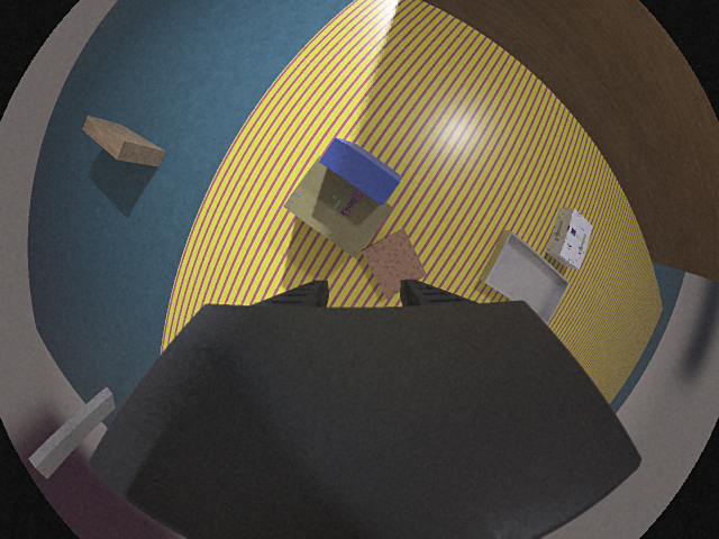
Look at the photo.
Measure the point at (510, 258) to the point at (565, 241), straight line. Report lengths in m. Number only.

0.090

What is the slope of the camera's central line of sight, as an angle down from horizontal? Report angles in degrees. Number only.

78

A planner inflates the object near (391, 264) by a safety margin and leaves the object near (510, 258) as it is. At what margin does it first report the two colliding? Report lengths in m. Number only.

0.073

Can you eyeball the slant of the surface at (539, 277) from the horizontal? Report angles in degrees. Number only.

0

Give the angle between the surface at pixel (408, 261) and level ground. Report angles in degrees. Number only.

11

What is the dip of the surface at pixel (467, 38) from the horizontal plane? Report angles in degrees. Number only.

0

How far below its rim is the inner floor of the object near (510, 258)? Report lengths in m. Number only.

0.015

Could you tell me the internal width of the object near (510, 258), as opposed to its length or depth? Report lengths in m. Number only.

0.069

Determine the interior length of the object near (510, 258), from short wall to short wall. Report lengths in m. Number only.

0.146

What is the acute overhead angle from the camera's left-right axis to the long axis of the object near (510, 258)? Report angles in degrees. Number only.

28

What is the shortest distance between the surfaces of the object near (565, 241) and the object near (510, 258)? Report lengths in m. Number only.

0.015

